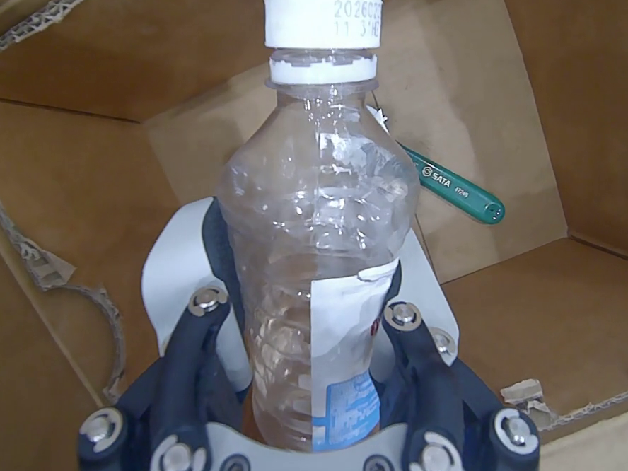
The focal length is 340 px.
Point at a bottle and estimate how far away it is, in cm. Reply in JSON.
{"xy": [317, 197], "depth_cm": 8.7}
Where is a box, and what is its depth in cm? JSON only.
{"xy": [578, 42], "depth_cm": 20.0}
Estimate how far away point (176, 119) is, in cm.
27.6
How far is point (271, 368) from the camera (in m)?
0.117
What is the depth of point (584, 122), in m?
0.221
